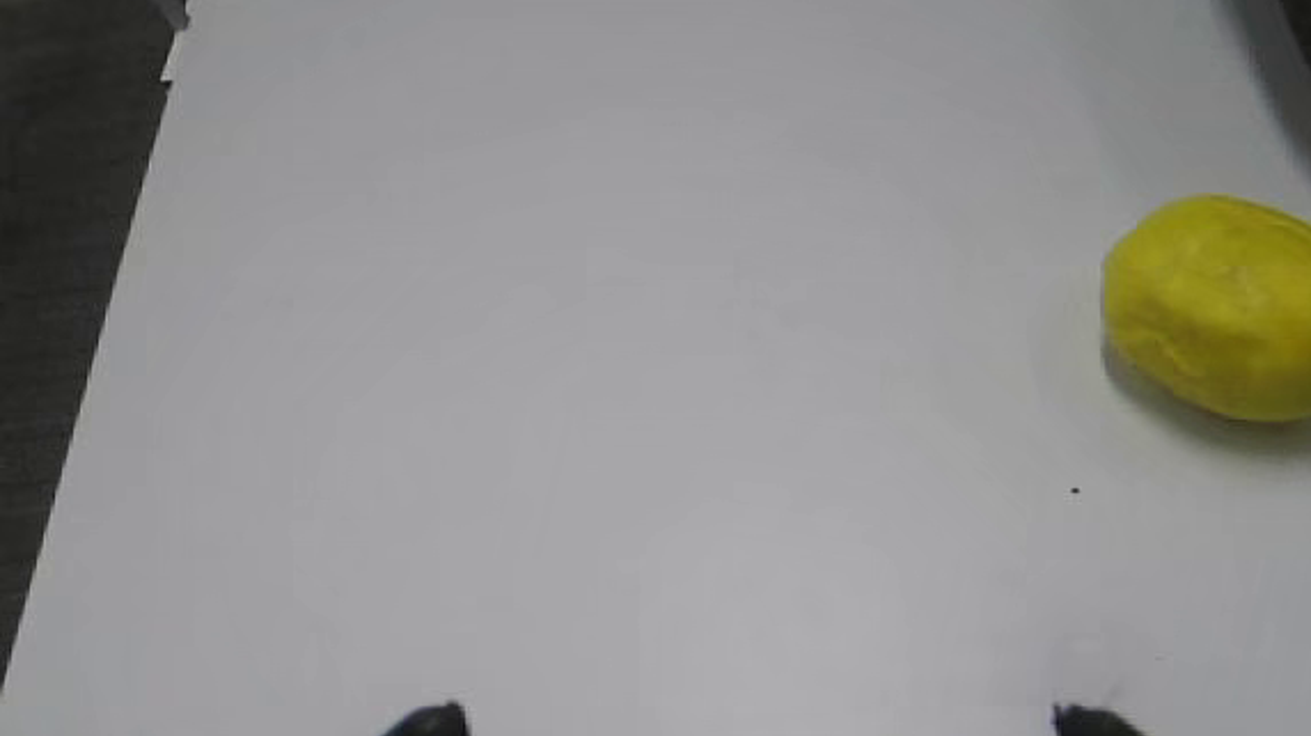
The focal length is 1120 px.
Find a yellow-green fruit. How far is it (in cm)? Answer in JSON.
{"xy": [1243, 310], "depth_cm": 33.3}
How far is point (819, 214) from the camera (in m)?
0.431
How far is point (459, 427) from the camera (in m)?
0.403
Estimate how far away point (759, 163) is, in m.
0.446
